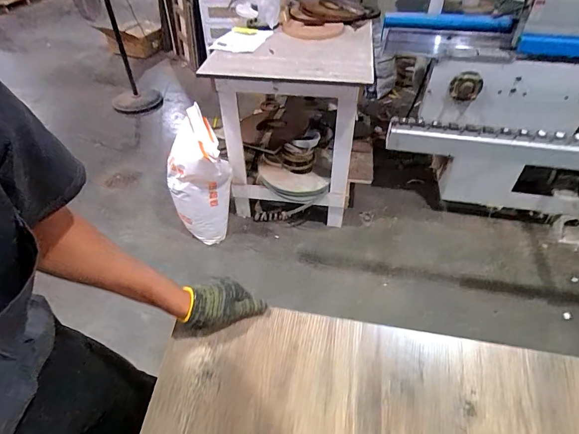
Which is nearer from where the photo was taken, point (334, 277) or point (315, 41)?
point (315, 41)

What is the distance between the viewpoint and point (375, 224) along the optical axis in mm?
2035

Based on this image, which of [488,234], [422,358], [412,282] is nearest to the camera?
[422,358]

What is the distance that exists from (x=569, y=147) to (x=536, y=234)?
1.036 meters

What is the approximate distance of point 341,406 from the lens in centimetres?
58.6

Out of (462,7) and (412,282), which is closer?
(412,282)

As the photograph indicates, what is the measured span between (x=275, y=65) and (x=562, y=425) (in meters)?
1.493

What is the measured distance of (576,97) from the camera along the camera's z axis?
148.2cm

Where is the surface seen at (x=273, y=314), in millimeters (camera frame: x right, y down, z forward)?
(-29, 177, 661)

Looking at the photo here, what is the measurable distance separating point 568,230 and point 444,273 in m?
0.744

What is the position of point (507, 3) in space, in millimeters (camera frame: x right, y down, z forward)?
(867, -849, 1450)

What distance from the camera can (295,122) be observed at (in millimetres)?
2003

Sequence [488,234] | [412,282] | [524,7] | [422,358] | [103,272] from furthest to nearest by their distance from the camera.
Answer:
[488,234] > [412,282] > [524,7] > [422,358] > [103,272]

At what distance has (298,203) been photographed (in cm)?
189.3

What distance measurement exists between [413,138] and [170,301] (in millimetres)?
908

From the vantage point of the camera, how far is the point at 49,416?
0.564 meters

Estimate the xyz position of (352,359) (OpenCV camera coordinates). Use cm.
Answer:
(10.7, 24.2, 61.8)

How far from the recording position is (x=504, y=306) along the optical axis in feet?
5.294

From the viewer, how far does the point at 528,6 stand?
1346 mm

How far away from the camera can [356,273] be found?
1.775 meters

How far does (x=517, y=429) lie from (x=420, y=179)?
183.8 cm

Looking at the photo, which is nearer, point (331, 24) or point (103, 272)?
point (103, 272)

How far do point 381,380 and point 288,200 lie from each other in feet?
4.459
